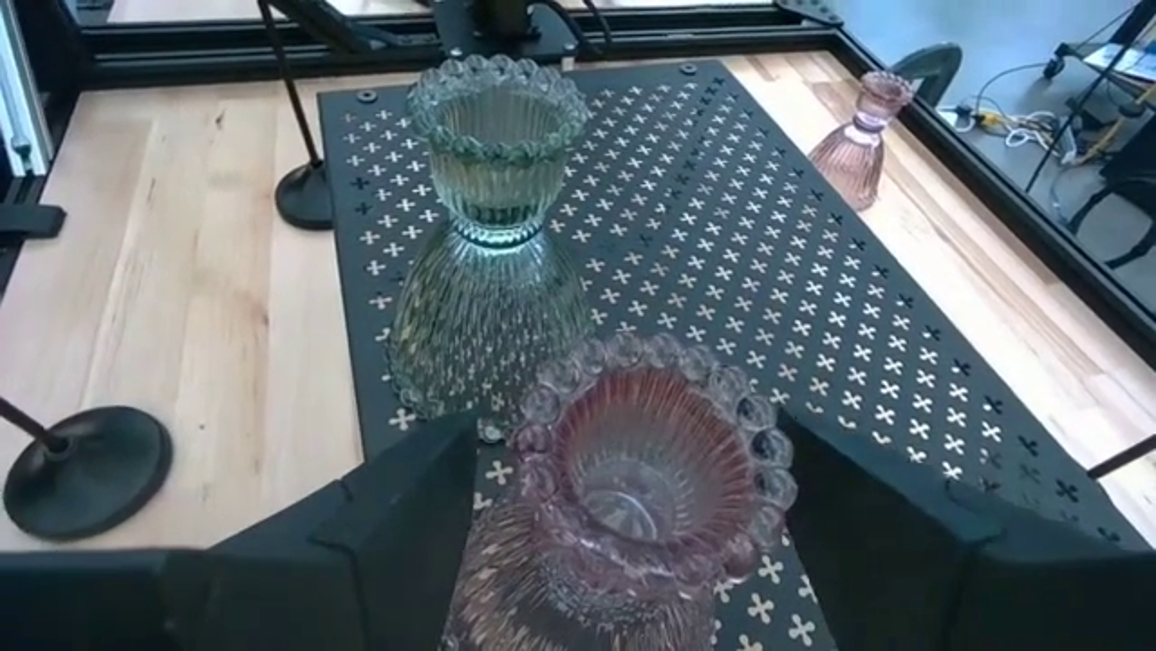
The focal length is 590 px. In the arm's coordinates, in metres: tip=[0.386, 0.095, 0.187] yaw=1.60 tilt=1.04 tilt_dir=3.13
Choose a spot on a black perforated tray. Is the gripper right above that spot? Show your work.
Black perforated tray: pixel (728, 255)
Where the gripper would land: (630, 428)
Error right in the picture ≈ 0.056 m
Error up in the picture ≈ 0.118 m
Picture right, in the arm's axes = (cos(yaw), sin(yaw)) = (cos(1.60), sin(1.60)) = (-0.029, 1.000)
Picture up, in the arm's axes = (-sin(yaw), cos(yaw)) = (-1.000, -0.029)
Move = error right * picture right + error up * picture up = 0.056 * (-0.029, 1.000) + 0.118 * (-1.000, -0.029) = (-0.120, 0.053) m
Target = tip + move = (0.386, 0.095) + (-0.120, 0.053) = (0.266, 0.148) m
Length of the move = sqrt((-0.120)^2 + 0.053^2) = 0.131 m
Lined up (within 0.02 m)? 0.131 >= 0.02, so no
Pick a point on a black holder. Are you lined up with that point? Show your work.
Black holder: pixel (91, 471)
Where the gripper would land: (630, 428)
Error right in the picture ≈ -0.229 m
Error up in the picture ≈ 0.067 m (as if seen from straight overhead; perspective puts the point's pixel below the landing spot)
Picture right, in the arm's axes = (cos(yaw), sin(yaw)) = (cos(1.60), sin(1.60)) = (-0.029, 1.000)
Picture up, in the arm's axes = (-sin(yaw), cos(yaw)) = (-1.000, -0.029)
Move = error right * picture right + error up * picture up = -0.229 * (-0.029, 1.000) + 0.067 * (-1.000, -0.029) = (-0.060, -0.231) m
Target = tip + move = (0.386, 0.095) + (-0.060, -0.231) = (0.326, -0.136) m
Length of the move = sqrt((-0.060)^2 + (-0.231)^2) = 0.239 m
Lined up (within 0.02 m)? 0.239 >= 0.02, so no
